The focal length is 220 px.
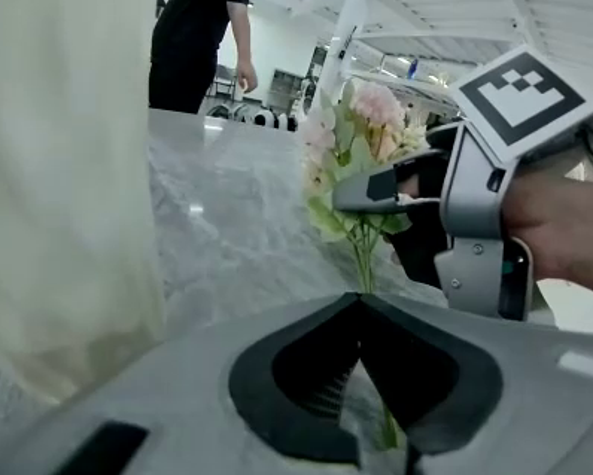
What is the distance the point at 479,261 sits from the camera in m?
0.095

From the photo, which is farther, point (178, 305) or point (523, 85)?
point (178, 305)

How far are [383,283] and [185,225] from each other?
0.598 ft

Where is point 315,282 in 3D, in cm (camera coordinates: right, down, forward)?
(1.4, 3.6, 18.4)

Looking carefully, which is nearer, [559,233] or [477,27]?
[559,233]

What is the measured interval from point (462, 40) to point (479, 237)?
179.6cm

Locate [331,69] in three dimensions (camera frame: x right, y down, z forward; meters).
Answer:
(0.315, -1.931, 2.123)

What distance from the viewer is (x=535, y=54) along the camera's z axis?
52 mm

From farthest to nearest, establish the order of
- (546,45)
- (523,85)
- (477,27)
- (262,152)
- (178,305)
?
(477,27) > (546,45) > (262,152) > (178,305) > (523,85)

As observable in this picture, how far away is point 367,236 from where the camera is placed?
18.4 centimetres

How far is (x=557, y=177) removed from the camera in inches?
2.67

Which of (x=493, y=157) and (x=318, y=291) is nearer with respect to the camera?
(x=493, y=157)

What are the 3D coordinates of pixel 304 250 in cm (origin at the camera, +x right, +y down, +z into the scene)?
(0.7, 1.2, 21.3)

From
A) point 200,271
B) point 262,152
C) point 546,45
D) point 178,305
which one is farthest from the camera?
point 546,45

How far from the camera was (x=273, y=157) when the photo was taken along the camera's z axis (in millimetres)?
391

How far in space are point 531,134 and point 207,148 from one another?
400 millimetres

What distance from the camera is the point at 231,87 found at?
4390mm

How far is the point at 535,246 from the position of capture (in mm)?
81

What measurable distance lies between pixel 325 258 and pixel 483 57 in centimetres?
200.3

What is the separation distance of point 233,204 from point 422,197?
19.0 centimetres

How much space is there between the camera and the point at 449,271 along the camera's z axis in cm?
10.9

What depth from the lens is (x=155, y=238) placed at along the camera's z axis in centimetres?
18.2

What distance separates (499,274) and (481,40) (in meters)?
1.674
